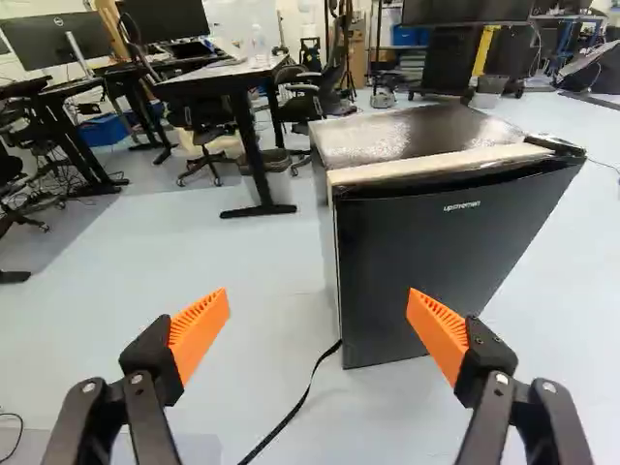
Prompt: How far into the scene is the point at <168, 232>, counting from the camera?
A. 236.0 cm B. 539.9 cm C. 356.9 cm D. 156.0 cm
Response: D. 156.0 cm

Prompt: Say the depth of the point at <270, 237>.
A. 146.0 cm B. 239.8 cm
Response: A. 146.0 cm

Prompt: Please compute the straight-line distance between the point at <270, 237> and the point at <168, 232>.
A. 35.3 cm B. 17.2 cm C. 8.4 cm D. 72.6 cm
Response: D. 72.6 cm

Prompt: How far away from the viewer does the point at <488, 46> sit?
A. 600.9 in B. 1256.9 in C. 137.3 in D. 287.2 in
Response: C. 137.3 in

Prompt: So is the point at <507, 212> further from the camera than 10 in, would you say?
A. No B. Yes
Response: B. Yes

